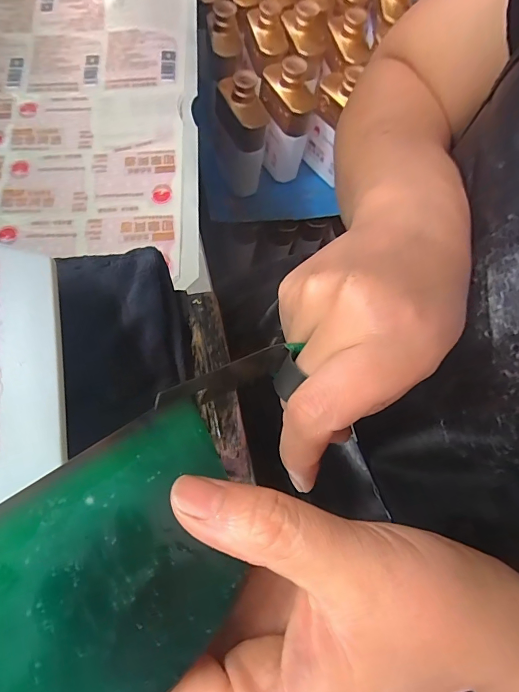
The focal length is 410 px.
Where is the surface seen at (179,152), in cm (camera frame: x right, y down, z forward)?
(-7.5, -16.5, 38.2)

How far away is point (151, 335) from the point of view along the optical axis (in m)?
0.205

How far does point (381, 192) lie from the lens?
0.210 meters

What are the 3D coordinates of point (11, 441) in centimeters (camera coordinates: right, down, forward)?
(-8.5, 3.3, 12.6)

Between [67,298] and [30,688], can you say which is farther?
[67,298]

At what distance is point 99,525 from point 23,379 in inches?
2.70

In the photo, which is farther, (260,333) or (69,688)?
(260,333)

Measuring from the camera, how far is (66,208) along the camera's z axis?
35.1 centimetres

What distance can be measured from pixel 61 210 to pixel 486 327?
32.8cm

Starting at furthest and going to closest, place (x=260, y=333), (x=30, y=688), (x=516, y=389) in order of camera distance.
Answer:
(x=260, y=333)
(x=516, y=389)
(x=30, y=688)

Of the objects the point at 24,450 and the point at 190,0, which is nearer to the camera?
the point at 24,450

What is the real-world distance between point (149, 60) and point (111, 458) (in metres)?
0.442

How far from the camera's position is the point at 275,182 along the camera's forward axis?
2.742ft

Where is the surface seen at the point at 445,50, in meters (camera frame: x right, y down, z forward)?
(0.105, -0.167, 0.280)

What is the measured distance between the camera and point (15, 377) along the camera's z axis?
13.6cm

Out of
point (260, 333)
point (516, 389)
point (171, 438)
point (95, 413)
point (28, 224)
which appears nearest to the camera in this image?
point (171, 438)

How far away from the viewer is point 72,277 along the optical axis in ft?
0.654

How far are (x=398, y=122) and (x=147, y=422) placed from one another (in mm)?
224

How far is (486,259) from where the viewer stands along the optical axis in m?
0.194

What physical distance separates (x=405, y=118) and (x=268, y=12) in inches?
26.67

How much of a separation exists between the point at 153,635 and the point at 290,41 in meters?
0.926

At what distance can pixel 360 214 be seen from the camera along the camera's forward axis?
20.7 cm

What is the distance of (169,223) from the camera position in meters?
0.353
